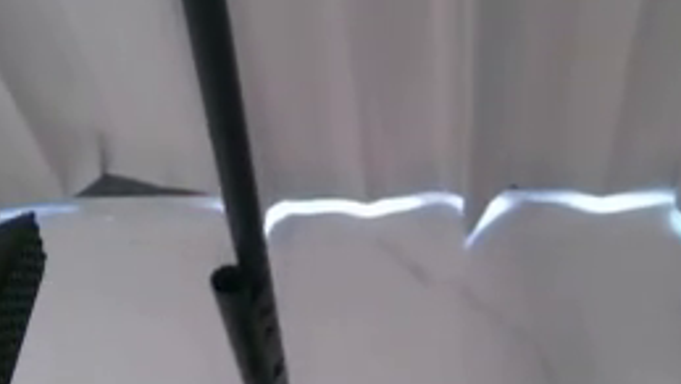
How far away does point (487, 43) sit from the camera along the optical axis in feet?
4.429

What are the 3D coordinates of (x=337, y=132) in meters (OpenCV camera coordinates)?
(-0.005, -0.099, 1.493)

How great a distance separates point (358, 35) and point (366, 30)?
0.014 metres

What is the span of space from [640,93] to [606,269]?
290mm

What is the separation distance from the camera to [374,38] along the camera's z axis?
133.5cm

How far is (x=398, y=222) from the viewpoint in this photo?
152.5 centimetres

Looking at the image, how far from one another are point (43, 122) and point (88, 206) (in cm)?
17.4

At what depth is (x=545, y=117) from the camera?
1461 mm

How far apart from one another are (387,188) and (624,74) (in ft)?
1.453

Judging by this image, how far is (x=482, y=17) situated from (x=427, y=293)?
17.63 inches

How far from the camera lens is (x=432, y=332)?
1.375m

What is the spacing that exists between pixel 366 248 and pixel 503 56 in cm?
39.2

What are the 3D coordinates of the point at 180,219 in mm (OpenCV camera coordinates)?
(-289, 52, 1541)

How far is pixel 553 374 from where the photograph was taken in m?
1.314

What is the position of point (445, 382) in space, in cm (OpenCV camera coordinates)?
(16.3, 29.7, 131.6)

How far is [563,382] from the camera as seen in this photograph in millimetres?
1305

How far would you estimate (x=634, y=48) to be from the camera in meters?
1.347

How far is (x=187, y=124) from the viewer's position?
1477 mm
